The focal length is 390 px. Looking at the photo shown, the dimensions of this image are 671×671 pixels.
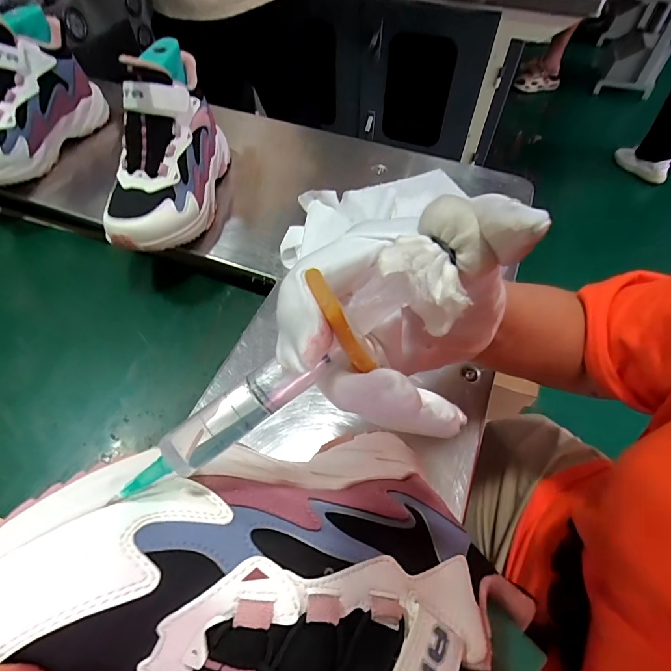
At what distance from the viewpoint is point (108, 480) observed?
13.9 cm

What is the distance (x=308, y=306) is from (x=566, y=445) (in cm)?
47.8

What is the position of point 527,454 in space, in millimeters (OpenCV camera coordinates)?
(232, 143, 476)

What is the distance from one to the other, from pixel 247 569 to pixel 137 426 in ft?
0.902

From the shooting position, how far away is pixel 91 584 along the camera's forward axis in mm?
118

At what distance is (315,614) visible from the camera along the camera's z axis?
0.141 meters

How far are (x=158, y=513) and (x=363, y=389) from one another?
82 mm

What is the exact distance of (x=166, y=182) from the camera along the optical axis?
0.419m

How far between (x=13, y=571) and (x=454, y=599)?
0.528 ft

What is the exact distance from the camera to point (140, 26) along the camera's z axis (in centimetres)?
130.6

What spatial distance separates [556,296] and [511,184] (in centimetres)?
27.7

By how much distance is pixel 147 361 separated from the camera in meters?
0.410

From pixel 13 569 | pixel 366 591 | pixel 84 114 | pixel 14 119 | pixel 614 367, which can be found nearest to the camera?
pixel 13 569

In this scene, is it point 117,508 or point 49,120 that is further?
point 49,120

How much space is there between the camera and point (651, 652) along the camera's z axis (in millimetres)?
190

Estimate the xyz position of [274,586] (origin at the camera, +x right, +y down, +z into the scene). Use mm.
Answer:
(-22, 88, 139)

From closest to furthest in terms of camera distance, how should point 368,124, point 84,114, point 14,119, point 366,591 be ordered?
point 366,591 → point 14,119 → point 84,114 → point 368,124

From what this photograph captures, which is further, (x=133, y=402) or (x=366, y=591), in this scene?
(x=133, y=402)

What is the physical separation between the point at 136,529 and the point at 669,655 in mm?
239

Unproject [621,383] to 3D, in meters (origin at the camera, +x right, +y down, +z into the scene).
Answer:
(0.210, 0.035, 0.289)

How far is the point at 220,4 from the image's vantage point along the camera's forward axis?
921 millimetres

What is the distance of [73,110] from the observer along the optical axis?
0.546m

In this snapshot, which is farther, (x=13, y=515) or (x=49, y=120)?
(x=49, y=120)
